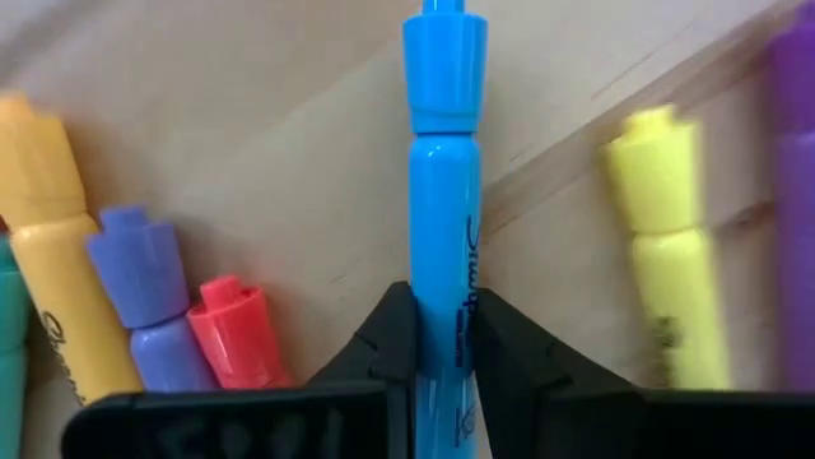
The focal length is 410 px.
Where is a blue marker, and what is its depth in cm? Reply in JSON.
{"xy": [443, 166], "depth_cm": 8.1}
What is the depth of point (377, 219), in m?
0.110
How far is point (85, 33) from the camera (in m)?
0.097
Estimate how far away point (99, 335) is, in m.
0.098
